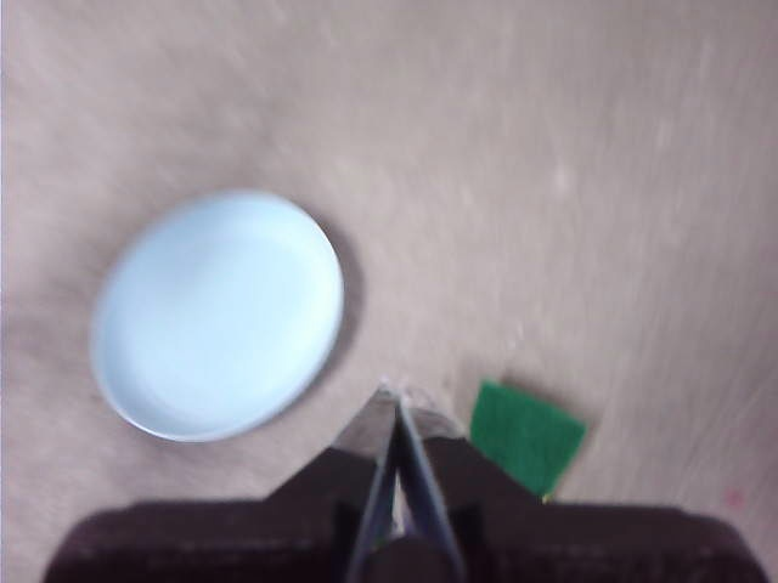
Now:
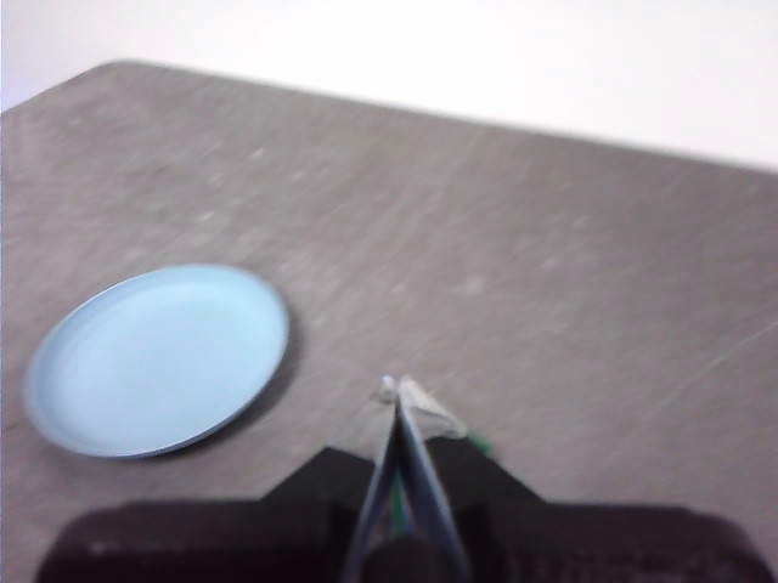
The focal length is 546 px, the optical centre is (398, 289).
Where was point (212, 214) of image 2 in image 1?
[241, 113]
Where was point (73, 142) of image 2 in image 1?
[78, 33]
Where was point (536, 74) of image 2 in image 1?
out of view
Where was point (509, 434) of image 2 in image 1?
[611, 384]
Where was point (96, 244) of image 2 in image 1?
[128, 171]
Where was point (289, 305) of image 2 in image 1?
[342, 231]
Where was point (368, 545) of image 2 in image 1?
on the gripper
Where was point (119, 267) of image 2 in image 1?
[157, 199]
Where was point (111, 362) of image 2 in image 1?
[169, 323]
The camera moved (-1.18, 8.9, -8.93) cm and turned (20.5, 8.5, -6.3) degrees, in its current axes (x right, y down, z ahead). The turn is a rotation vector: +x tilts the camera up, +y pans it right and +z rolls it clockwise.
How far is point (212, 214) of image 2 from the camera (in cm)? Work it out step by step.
Same point in image 1: (241, 113)
Lens distortion: small
Corrected for the turn = (241, 113) rotated by (-20.5, -8.5, 6.3) degrees = (170, 290)
Disparity in y = 290 - 214 = 76 px
Pixels from centre = 290 - 289 = 1 px
Depth = (focal length * move down - pixels from centre * move ahead) / disparity = (546 * 8.9 - 1 * (-8.93)) / 76 = (4859.4 - (-8.93)) / 76 = 4868.33 / 76 = 64.1 cm
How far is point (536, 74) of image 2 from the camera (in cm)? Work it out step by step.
Same point in image 1: out of view, so can't triangulate
Depth: about 72.4 cm
